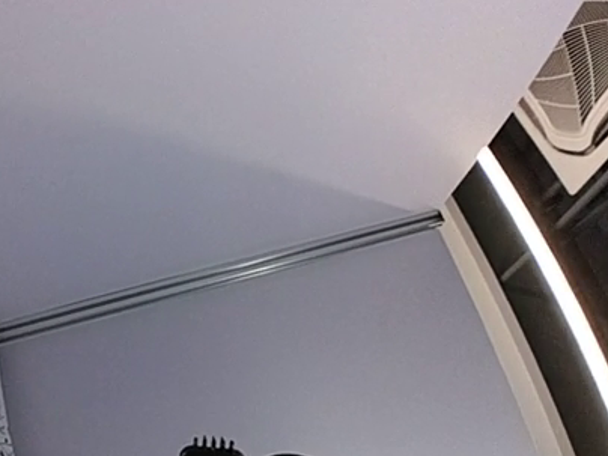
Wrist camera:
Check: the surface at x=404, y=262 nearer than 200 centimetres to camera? Yes.
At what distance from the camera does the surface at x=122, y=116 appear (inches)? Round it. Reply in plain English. From where the picture was taken, the surface at x=122, y=116 is about 21 inches away.
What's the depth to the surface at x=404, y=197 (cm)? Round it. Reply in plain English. The camera is separated from the surface at x=404, y=197 by 100 centimetres.
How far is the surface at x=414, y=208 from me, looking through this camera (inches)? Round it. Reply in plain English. The camera is separated from the surface at x=414, y=208 by 42 inches.
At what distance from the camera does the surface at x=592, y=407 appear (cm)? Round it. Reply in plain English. The depth of the surface at x=592, y=407 is 240 centimetres.
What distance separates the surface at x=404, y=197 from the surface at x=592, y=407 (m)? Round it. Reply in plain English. Measured point to point, the surface at x=404, y=197 and the surface at x=592, y=407 are 2.21 metres apart.
